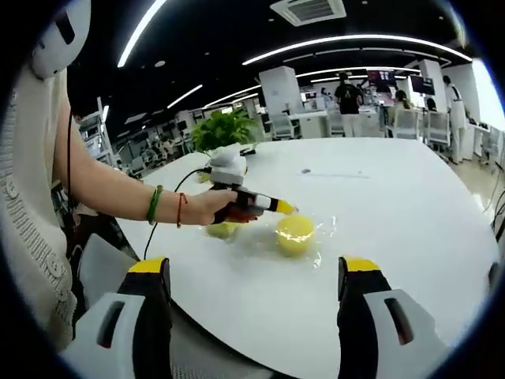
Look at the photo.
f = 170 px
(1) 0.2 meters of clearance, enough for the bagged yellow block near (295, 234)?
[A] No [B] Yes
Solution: [B]
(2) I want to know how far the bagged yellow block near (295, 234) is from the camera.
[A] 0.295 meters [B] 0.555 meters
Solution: [A]
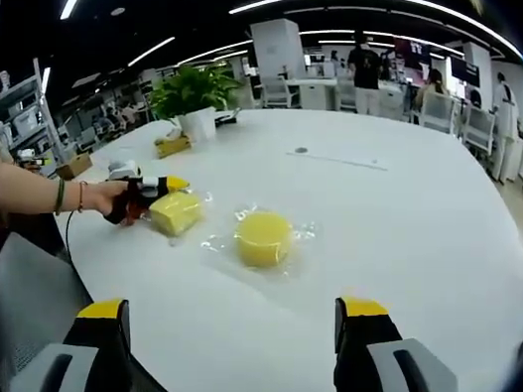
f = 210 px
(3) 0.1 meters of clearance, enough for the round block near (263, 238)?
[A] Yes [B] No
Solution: [A]
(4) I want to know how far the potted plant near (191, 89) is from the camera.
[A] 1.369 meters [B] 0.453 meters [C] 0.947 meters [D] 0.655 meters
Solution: [D]
